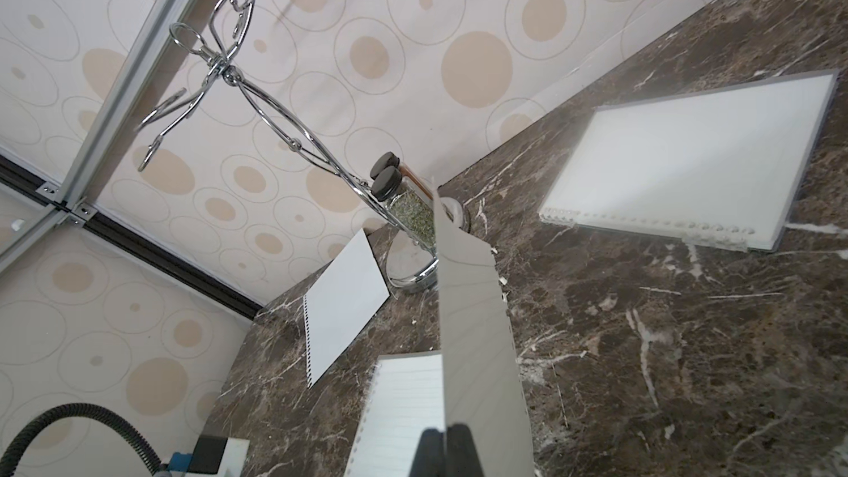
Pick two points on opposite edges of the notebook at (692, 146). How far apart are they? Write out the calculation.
Real span ≈ 20.5 cm
Opposite edges: (585, 131), (806, 163)
Span in the image = √((806 − 585)² + (163 − 131)²) = 223 px
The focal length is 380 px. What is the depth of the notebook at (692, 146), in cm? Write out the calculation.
Distance = focal length × real span ÷ span in the image = 380 × 20.5 ÷ 223 = 34.9 cm
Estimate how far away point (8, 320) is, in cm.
63.7
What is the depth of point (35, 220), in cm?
69.9
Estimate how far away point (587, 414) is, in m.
0.274
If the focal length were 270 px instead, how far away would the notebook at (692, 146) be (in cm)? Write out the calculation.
Distance = focal length × real span ÷ span in the image = 270 × 20.5 ÷ 223 = 24.8 cm
